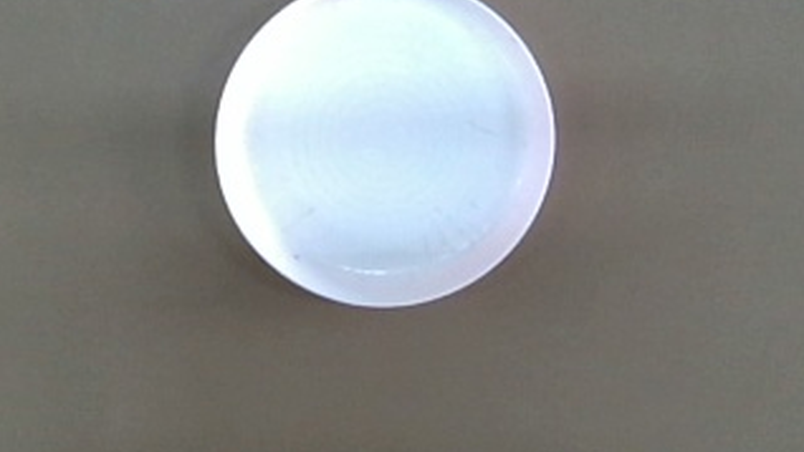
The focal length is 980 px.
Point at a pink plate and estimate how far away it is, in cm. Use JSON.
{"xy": [383, 140], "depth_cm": 54.8}
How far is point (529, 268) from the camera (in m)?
0.567
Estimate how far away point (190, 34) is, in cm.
54.0
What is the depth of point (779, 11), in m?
0.541
